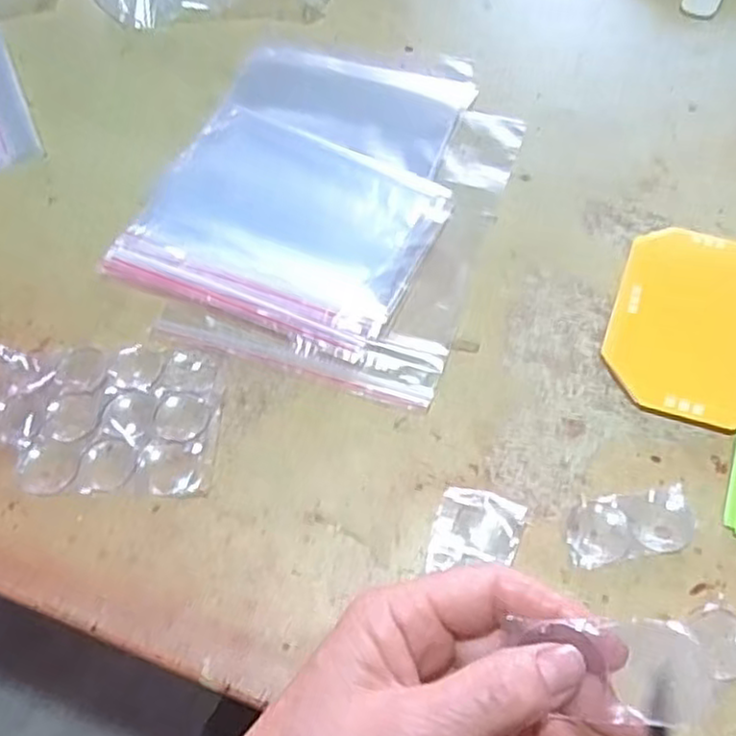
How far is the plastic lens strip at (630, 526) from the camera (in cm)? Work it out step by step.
Edge pixels: (565, 541), (694, 516)
Real size ≈ 6.2 cm
Size in the image = sqrt((694 - 565)^2 + (541 - 516)^2) = 131 px
Focal length ≈ 710 px
Depth = focal length * real size / size in the image = 710 * 6.2 / 131 = 33.6 cm
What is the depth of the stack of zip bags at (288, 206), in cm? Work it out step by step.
Edge pixels: (105, 254), (444, 370)
Real size ≈ 23.6 cm
Size in the image = sqrt((444 - 105)^2 + (370 - 254)^2) = 358 px
Depth = focal length * real size / size in the image = 710 * 23.6 / 358 = 46.8 cm
